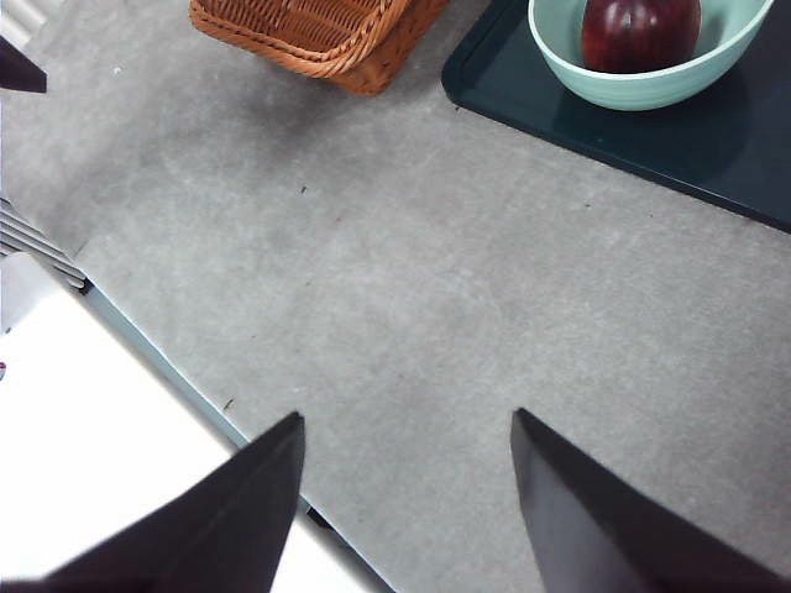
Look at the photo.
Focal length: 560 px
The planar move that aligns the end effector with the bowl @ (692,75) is 13.9 centimeters right and 7.3 centimeters up.
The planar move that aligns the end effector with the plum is 12.1 centimeters right and 9.4 centimeters up.
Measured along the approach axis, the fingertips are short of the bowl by 18.8 centimeters.
